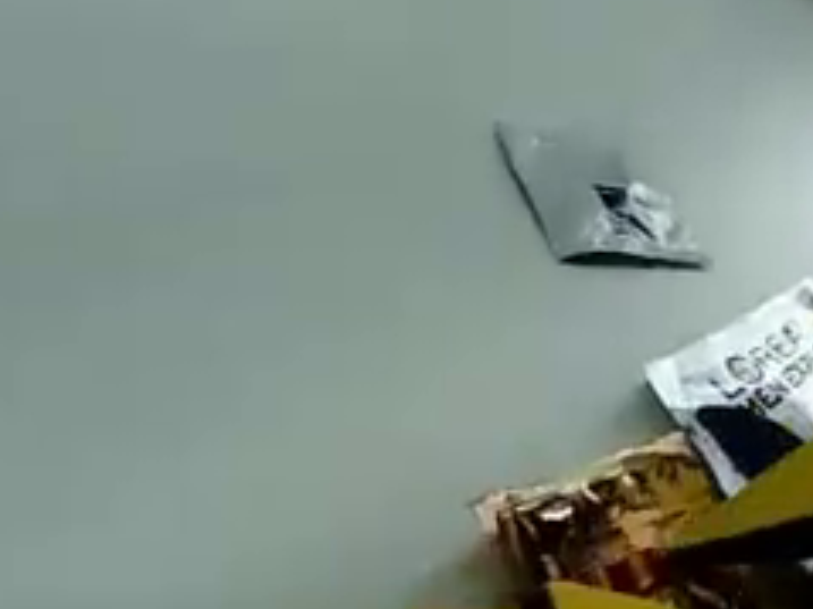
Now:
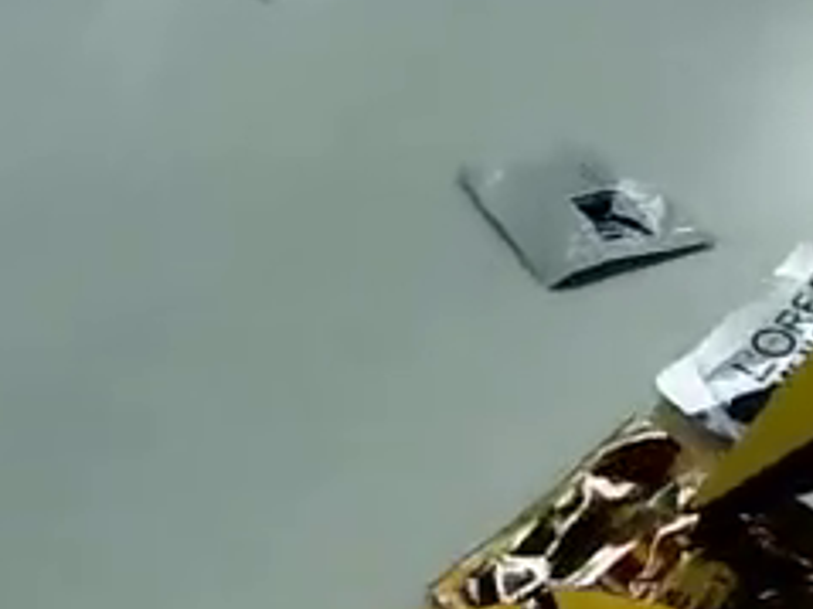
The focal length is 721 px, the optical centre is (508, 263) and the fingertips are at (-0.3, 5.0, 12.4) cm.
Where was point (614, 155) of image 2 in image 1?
[636, 158]
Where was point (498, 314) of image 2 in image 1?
[510, 268]
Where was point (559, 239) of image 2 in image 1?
[577, 219]
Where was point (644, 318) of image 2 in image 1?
[635, 311]
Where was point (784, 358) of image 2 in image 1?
[751, 386]
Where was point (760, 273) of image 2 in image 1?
[742, 306]
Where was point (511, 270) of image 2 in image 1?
[527, 233]
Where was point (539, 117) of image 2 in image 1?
[563, 97]
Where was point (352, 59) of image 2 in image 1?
out of view
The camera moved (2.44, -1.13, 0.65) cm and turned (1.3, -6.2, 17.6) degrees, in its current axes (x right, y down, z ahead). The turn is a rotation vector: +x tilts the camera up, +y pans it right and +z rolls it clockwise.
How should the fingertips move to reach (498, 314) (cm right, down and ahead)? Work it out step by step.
In image 1: (510, 268)
Lens distortion: small
With the camera's turn undone = (510, 268) rotated by (-1.3, 6.2, -17.6) degrees = (591, 271)
Shift in x = 591 - 498 = 93 px
Pixels from centre = 591 - 508 = 83 px
Depth = (focal length * move right - pixels from centre * move ahead) / shift = (721 * 2.44 - 83 * 0.65) / 93 = (1759.24 - 53.95) / 93 = 1705.29 / 93 = 18.3 cm
Right of the camera = (x - centre x) * depth / focal length = (498 - 508) * 18.3 / 721 = -0.3 cm
Down from the camera = (y - centre y) * depth / focal length = (314 - 263) * 18.3 / 721 = 1.3 cm
From the fingertips = (right, down, depth) - fingertips = (-0.3, 1.3, 18.3) - (-0.3, 5.0, 12.4) = (0.0, -3.7, 5.9) cm
Between the fingers? no
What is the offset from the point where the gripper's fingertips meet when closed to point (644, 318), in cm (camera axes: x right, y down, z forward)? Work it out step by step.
In image 1: (635, 311)
Lens distortion: small
With the camera's turn undone = (635, 311) rotated by (-1.3, 6.2, -17.6) degrees = (728, 275)
Shift in x = 728 - 644 = 84 px
Pixels from centre = 728 - 508 = 220 px
Depth = (focal length * move right - pixels from centre * move ahead) / shift = (721 * 2.44 - 220 * 0.65) / 84 = (1759.24 - 143) / 84 = 1616.24 / 84 = 19.2 cm
Right of the camera = (x - centre x) * depth / focal length = (644 - 508) * 19.2 / 721 = 3.6 cm
Down from the camera = (y - centre y) * depth / focal length = (318 - 263) * 19.2 / 721 = 1.5 cm
From the fingertips = (right, down, depth) - fingertips = (3.6, 1.5, 19.2) - (-0.3, 5.0, 12.4) = (3.9, -3.5, 6.8) cm
Between the fingers? no
